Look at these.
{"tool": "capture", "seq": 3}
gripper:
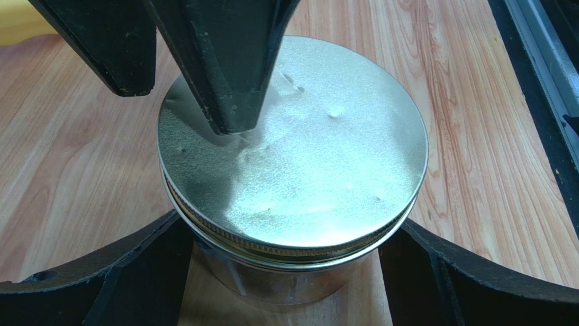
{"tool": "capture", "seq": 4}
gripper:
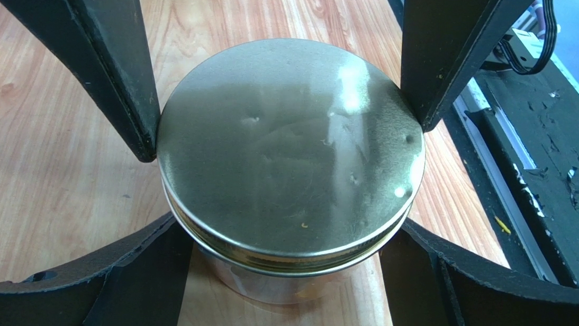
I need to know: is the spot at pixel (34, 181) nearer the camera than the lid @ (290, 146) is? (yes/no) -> no
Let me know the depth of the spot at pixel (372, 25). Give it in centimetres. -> 29.2 cm
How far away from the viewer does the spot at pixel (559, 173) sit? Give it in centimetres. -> 23.8 cm
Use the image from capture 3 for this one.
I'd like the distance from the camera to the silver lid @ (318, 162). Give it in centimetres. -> 9.6 cm
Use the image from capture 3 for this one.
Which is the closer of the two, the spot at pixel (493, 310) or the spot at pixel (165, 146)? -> the spot at pixel (493, 310)
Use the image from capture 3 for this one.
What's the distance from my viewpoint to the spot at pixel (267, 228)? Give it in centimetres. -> 8.5 cm
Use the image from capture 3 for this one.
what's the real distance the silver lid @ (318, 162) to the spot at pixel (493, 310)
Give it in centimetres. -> 5.3 cm
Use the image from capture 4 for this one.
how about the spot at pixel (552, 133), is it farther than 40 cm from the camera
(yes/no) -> no
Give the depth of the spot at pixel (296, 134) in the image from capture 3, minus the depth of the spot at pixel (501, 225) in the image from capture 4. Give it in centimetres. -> -12.3 cm
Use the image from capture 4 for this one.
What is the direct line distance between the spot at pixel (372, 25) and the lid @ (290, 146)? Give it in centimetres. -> 23.3 cm
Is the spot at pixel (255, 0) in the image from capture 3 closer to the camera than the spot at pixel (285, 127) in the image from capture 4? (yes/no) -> yes
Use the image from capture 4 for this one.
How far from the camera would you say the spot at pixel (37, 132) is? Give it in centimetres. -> 16.1 cm
